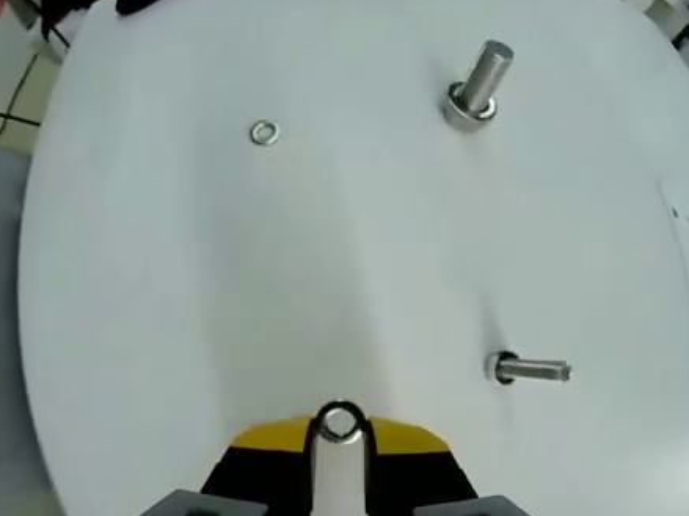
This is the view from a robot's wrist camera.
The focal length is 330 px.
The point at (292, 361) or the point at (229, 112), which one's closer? point at (292, 361)
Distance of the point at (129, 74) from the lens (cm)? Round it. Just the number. 21
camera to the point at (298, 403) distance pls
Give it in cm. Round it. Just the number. 16
